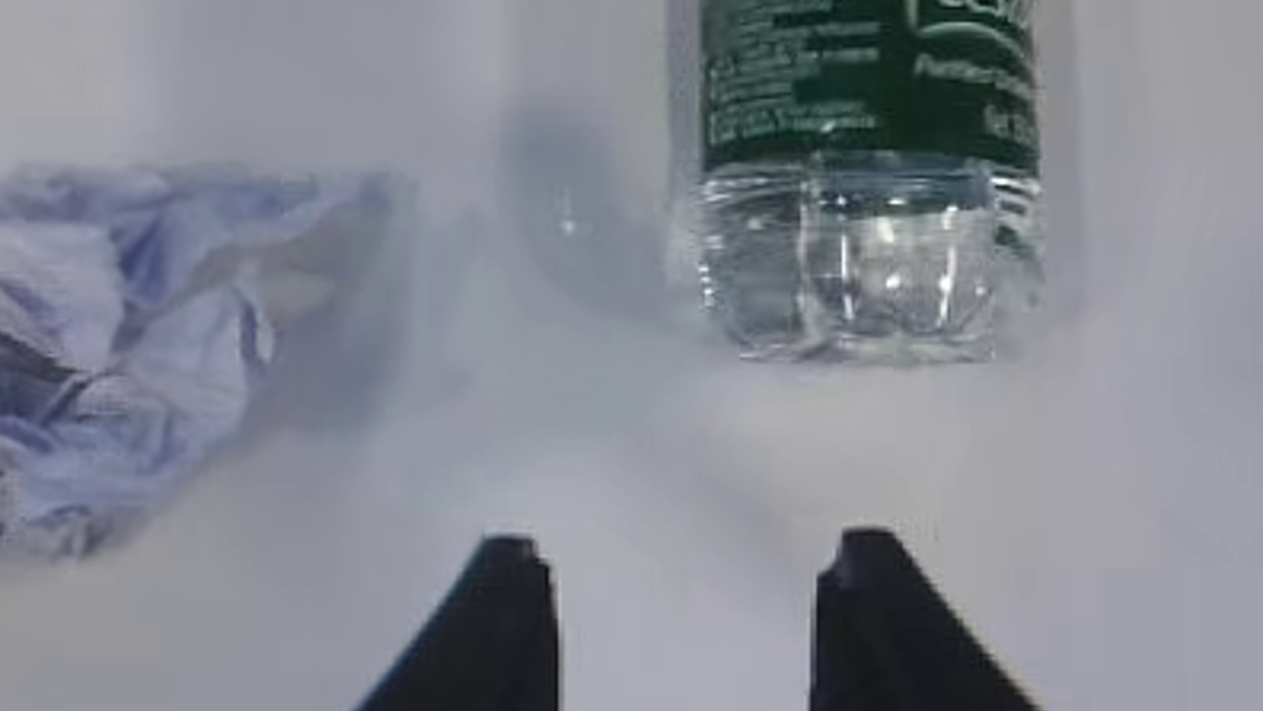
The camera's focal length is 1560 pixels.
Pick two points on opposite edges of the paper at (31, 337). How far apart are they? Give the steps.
True size ≈ 7.3 cm
Edge pixels: (31, 170), (31, 565)
Apparent size = 565 - 170 = 395 px
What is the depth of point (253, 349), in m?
0.26
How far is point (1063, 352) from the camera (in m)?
0.31
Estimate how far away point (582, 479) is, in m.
0.30
